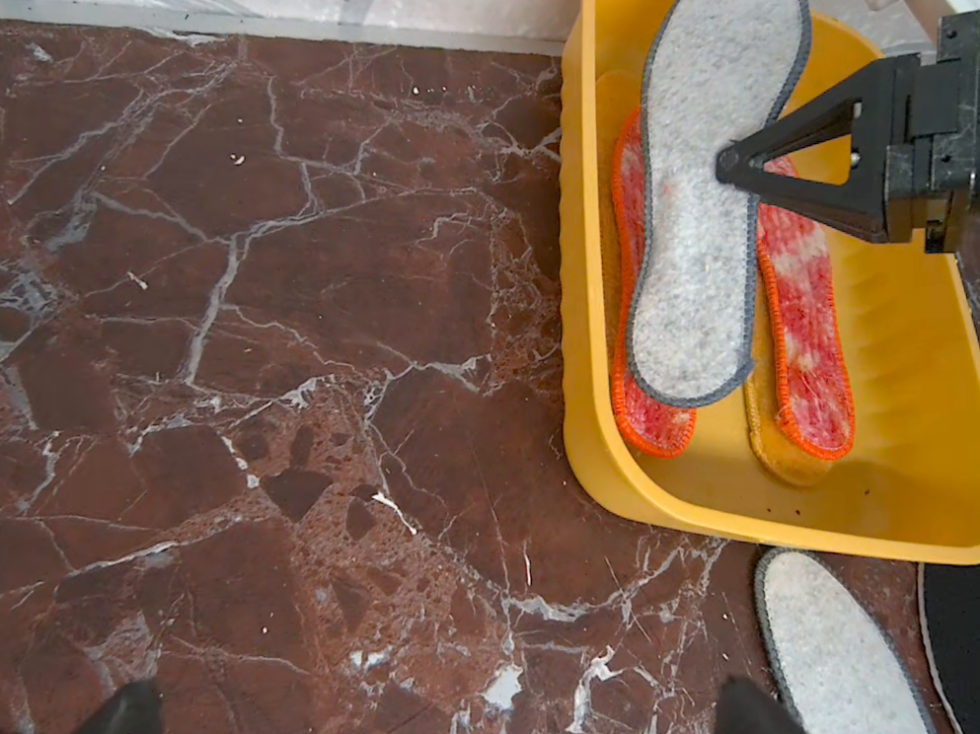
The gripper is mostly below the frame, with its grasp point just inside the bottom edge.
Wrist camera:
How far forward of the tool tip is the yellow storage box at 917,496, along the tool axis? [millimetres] 245
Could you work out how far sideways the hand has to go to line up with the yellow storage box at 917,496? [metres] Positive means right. 0.277
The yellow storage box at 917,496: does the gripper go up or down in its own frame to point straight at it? down
